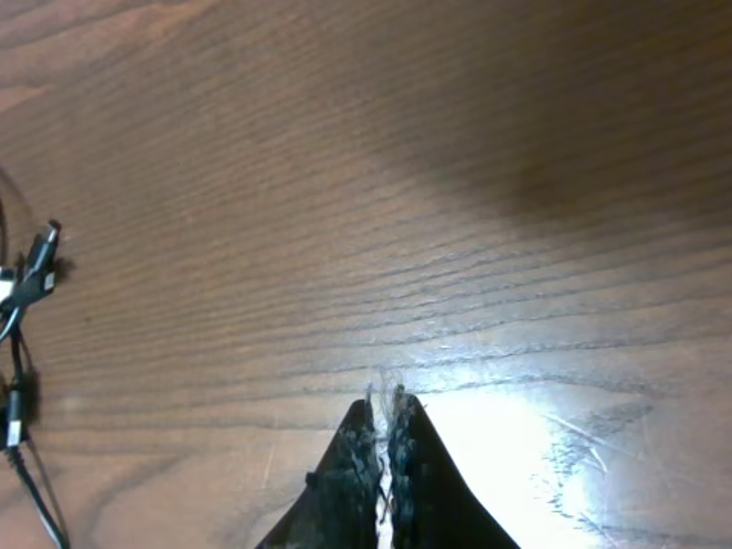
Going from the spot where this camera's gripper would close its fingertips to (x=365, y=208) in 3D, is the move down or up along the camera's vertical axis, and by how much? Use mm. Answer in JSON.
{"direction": "up", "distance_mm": 59}

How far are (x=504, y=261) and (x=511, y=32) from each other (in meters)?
0.075

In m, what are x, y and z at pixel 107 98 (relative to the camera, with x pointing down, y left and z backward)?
(-0.078, 0.114, -0.217)

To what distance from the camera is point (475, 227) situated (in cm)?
17.2

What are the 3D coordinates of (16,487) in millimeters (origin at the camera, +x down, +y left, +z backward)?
(117, 192, -271)

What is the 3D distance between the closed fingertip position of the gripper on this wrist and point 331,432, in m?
0.111

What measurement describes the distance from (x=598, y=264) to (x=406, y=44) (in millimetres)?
99

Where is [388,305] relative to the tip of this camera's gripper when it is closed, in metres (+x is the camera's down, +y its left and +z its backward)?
(-0.023, -0.008, -0.092)

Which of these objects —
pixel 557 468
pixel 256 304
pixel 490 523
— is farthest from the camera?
pixel 256 304

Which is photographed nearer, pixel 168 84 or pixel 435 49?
pixel 435 49

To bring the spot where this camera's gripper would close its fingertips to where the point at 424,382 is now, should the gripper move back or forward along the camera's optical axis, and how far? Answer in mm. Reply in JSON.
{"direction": "forward", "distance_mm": 90}

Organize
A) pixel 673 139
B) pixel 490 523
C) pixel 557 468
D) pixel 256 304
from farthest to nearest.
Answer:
pixel 256 304 → pixel 557 468 → pixel 673 139 → pixel 490 523

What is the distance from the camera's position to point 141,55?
20.9 centimetres

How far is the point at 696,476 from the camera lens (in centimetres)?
15.9

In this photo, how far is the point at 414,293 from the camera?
0.182m

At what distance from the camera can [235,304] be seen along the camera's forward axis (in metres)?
0.209

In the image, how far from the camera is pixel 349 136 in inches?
7.20

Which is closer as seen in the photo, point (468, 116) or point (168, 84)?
point (468, 116)

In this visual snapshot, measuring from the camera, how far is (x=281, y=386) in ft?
0.677

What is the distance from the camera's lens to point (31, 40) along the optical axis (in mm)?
228

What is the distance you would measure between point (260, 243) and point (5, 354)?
0.168 m

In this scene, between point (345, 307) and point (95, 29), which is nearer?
point (345, 307)

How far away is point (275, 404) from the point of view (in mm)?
208

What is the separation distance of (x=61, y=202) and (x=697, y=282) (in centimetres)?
26.3

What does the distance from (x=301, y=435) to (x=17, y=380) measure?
162 mm

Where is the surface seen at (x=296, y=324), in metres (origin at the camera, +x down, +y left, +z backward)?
(0.020, 0.028, -0.200)

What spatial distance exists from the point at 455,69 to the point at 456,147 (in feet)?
0.086
